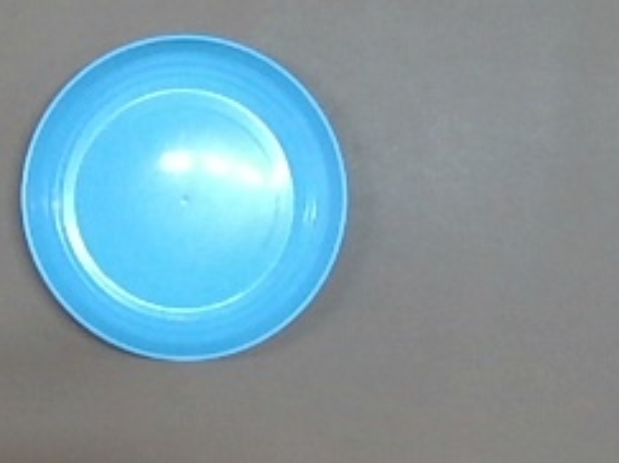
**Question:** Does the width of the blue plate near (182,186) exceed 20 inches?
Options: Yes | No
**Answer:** No

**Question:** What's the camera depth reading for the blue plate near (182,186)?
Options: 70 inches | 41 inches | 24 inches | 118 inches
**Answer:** 24 inches

